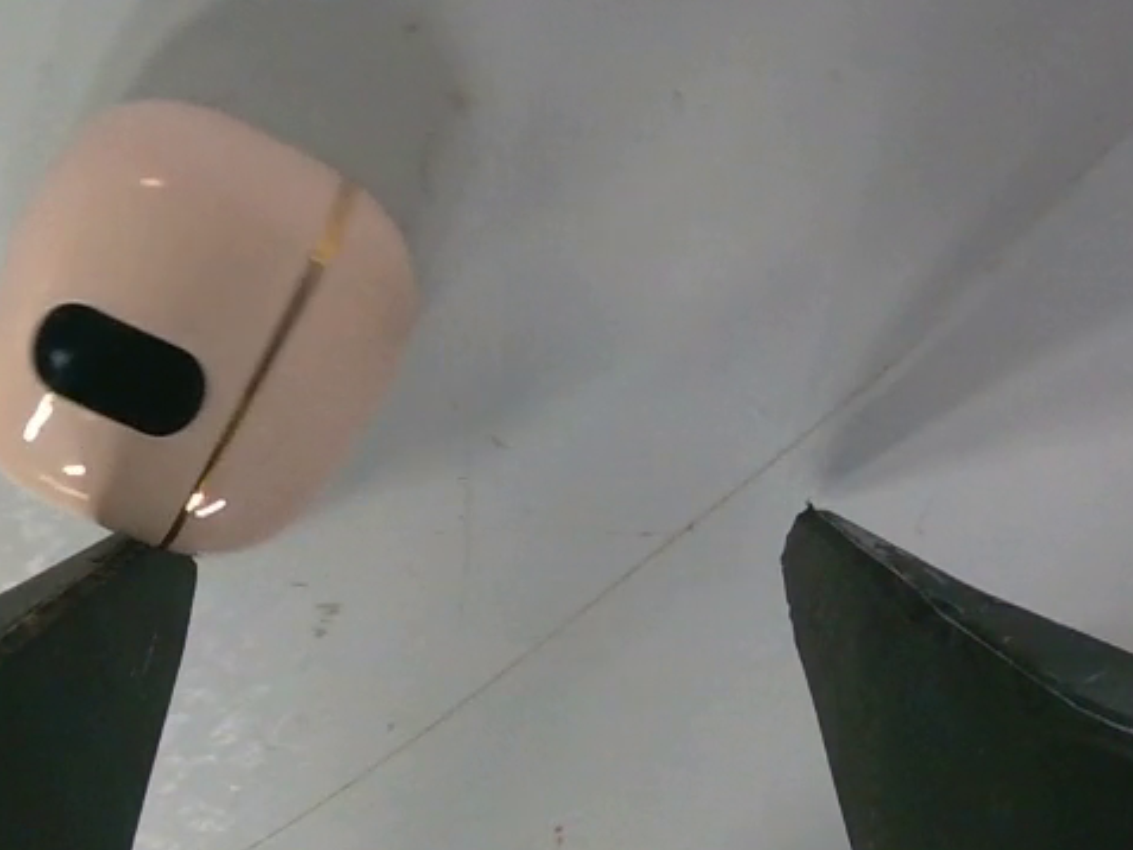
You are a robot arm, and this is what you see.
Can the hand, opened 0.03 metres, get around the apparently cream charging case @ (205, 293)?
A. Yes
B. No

B

